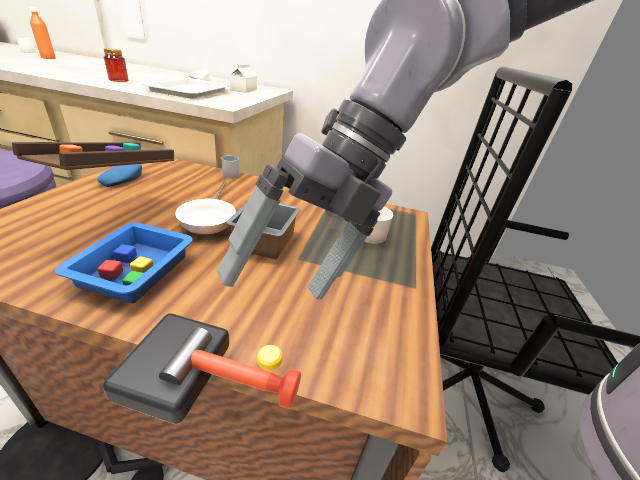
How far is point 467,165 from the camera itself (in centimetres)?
120.4

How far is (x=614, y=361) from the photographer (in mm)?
1036

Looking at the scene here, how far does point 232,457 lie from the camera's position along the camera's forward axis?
884 millimetres

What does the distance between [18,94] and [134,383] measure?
1808mm

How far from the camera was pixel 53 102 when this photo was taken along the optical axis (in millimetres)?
1483

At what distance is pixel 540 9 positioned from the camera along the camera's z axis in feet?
0.773

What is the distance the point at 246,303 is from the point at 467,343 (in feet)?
2.371

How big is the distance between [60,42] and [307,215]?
2.287 metres

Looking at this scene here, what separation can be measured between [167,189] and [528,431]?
1.759 meters

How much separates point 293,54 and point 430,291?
5.262 ft

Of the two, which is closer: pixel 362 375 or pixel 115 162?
pixel 362 375

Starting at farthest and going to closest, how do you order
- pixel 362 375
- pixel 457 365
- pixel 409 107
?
pixel 457 365
pixel 362 375
pixel 409 107

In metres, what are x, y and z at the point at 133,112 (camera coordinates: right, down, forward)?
(-0.830, -0.567, 1.405)

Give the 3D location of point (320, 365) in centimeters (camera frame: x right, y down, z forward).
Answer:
(0.1, 24.4, 61.5)

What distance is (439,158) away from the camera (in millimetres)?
1898

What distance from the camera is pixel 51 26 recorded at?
2.048 meters

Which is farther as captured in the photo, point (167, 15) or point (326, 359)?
point (167, 15)

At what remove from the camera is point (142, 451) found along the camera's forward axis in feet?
3.401

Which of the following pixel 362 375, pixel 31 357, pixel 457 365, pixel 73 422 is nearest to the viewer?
pixel 362 375

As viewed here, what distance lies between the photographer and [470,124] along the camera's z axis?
176.6cm

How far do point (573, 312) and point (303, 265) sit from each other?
107.4 cm

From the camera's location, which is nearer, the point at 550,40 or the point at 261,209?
the point at 261,209

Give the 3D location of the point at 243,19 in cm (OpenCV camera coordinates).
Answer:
(-43.1, -124.4, 178.1)
